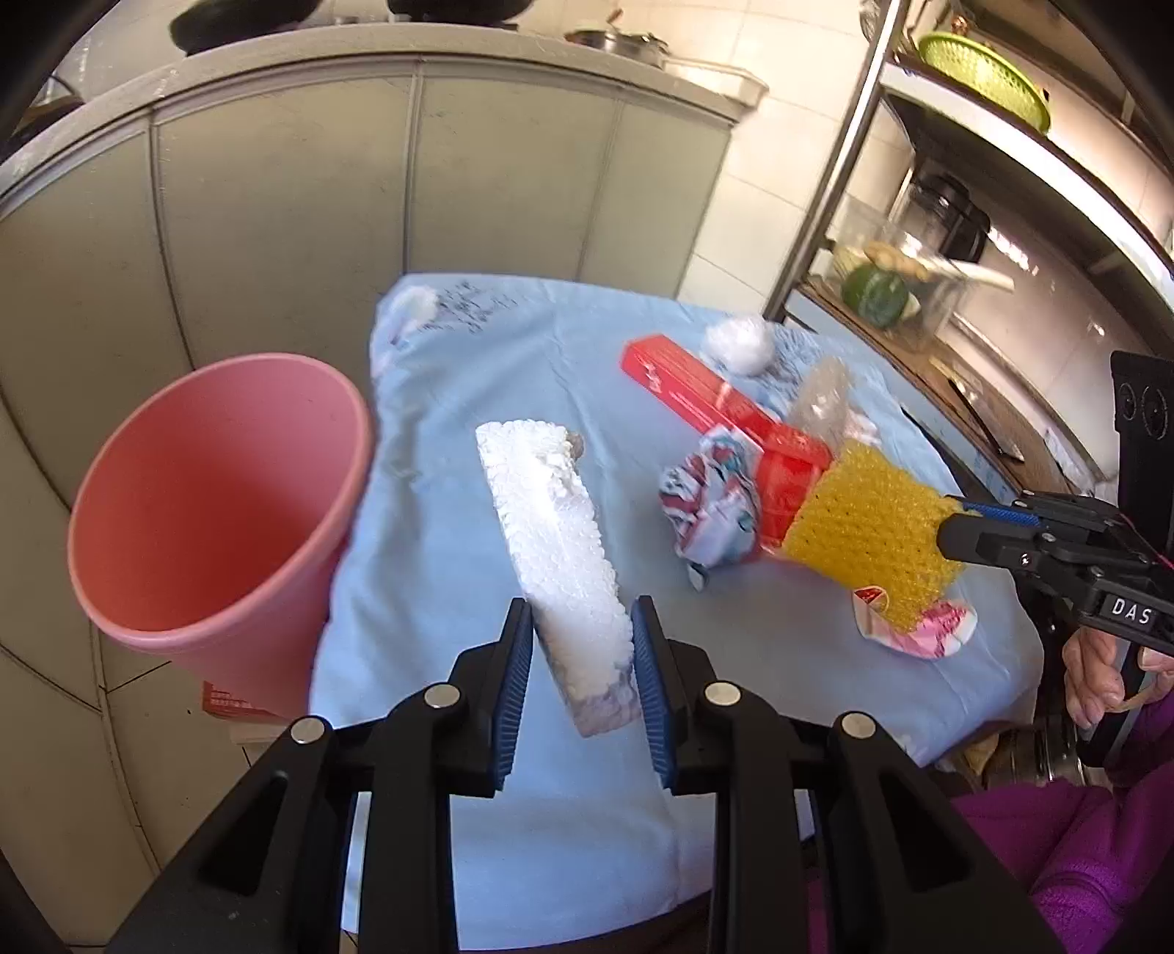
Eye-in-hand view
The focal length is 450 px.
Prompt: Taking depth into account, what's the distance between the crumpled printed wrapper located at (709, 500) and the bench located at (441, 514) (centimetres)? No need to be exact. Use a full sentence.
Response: The distance separating the crumpled printed wrapper located at (709, 500) and the bench located at (441, 514) is roughly 13 centimetres.

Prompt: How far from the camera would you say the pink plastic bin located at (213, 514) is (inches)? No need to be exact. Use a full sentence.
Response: The distance from the camera to the pink plastic bin located at (213, 514) is 11 inches.

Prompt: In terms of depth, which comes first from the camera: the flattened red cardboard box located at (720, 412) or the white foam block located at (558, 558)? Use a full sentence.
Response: Of the two, the flattened red cardboard box located at (720, 412) and the white foam block located at (558, 558), the one nearest the camera is the white foam block.

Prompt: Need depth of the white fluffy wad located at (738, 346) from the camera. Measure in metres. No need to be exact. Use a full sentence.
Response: Along the camera's viewing axis, the white fluffy wad located at (738, 346) is 0.35 metres out.

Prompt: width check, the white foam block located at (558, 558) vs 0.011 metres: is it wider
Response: Yes

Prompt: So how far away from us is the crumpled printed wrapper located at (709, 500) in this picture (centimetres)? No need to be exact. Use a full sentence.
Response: Seen from the camera, the crumpled printed wrapper located at (709, 500) lies at a depth of 21 centimetres.

